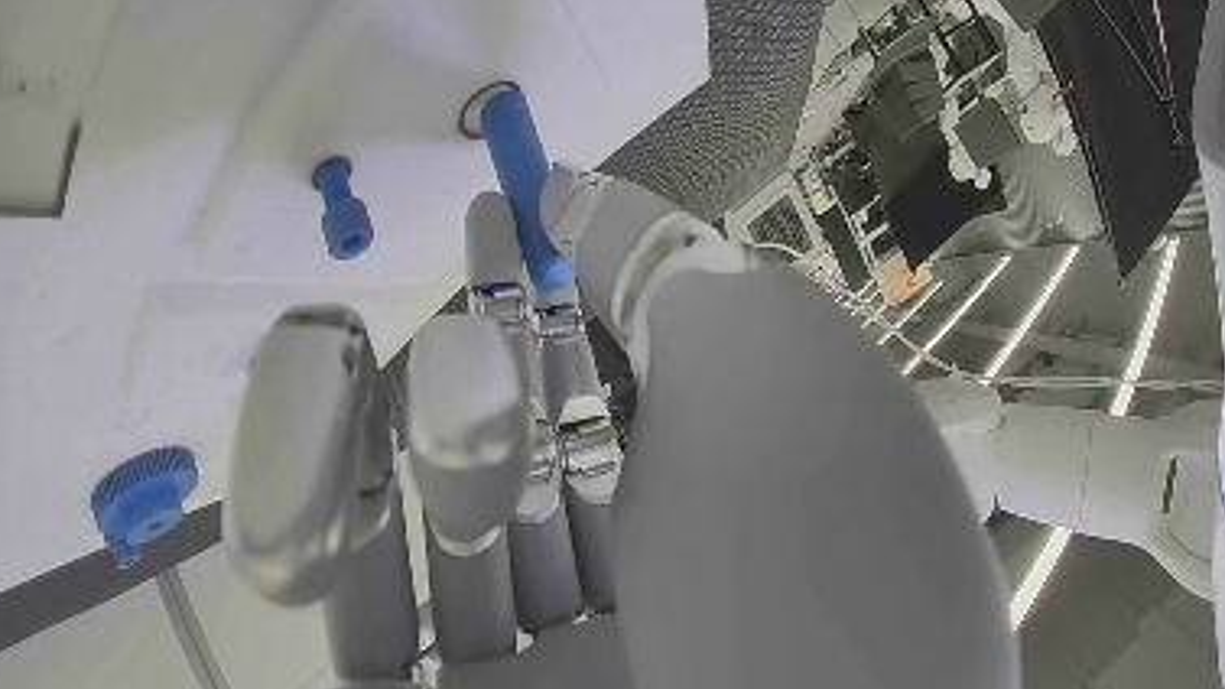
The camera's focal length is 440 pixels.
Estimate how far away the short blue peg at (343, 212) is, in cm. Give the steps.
Physical size ≈ 2.4 cm
Opposite edges: (333, 156), (352, 259)
Size in pixels = √((352 − 333)² + (259 − 156)²) = 105 px
Depth = focal length × physical size ÷ size in pixels = 440 × 2.4 ÷ 105 = 10.1 cm
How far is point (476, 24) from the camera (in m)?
0.094
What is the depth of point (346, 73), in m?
0.078
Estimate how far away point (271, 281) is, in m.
0.111
